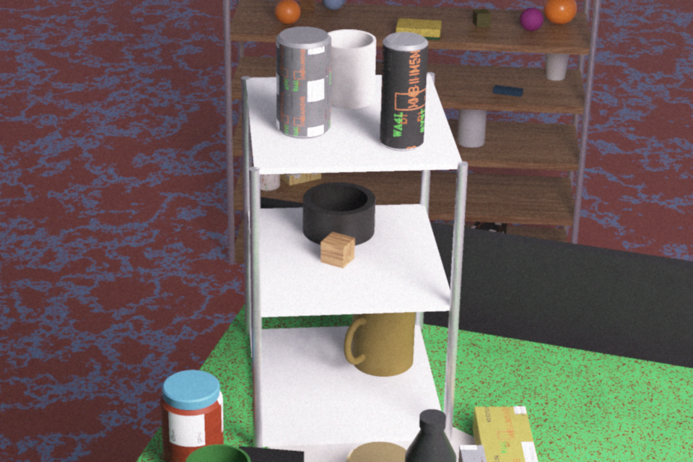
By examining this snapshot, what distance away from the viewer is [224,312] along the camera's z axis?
3.776m

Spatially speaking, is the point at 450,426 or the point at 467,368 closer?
the point at 450,426

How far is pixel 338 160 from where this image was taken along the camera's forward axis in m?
1.842

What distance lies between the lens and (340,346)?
2205 mm

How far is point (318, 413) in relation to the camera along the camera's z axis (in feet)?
6.763

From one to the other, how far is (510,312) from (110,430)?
4.390ft

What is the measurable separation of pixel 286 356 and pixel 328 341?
0.235 feet

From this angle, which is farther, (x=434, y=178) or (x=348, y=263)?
(x=434, y=178)

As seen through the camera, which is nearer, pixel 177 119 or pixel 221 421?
pixel 221 421

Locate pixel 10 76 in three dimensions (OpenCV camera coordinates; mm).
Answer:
(-1083, -499, 5050)

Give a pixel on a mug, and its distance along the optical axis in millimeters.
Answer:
(381, 343), 2115 millimeters

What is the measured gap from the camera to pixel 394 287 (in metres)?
1.968

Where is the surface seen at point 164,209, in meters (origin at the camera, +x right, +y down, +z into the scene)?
(-0.492, -0.058, 4.246)

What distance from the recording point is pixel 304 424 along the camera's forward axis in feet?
6.686

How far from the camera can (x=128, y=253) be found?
4030 mm

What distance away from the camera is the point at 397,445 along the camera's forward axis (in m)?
1.953

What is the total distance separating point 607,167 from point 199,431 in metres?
2.803

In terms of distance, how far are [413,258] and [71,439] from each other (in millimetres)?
1497
